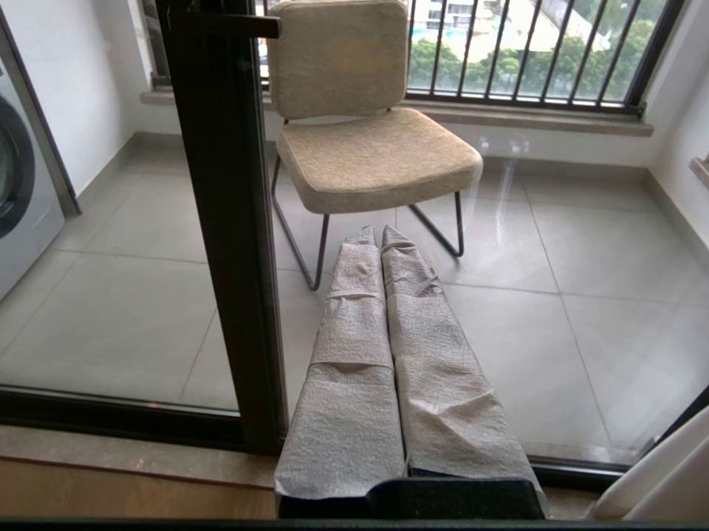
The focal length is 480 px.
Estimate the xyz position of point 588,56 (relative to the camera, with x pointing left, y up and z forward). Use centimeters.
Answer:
(-100.7, 89.4, 211.5)

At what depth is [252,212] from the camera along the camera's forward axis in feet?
2.487

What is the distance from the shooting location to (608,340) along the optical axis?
5.179 ft

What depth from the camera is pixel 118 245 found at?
5.791 ft

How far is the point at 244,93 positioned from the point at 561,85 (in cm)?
198.4

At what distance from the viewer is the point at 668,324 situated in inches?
64.25

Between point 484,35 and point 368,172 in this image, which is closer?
point 368,172

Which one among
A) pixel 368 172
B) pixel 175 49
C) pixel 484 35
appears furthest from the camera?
pixel 484 35

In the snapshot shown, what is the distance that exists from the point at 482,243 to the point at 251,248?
1303mm

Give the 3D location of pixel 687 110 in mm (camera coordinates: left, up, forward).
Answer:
(-1377, 641, 2046)

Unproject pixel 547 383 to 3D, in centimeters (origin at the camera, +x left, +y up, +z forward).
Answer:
(-58.3, -36.1, 145.8)

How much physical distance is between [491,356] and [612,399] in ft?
1.166

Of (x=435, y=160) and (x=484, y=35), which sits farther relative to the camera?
(x=484, y=35)

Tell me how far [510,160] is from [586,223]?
0.472 meters

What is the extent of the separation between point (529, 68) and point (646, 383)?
1413 millimetres

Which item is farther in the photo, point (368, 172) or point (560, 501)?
point (368, 172)

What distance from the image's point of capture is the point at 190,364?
1475 mm

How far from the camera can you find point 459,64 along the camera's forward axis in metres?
2.183

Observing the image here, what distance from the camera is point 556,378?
147.2cm

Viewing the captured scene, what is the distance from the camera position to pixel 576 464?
4.021ft

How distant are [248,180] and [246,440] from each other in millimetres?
754

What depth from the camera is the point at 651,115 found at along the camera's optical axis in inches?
84.80

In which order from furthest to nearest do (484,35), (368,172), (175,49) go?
(484,35) → (368,172) → (175,49)
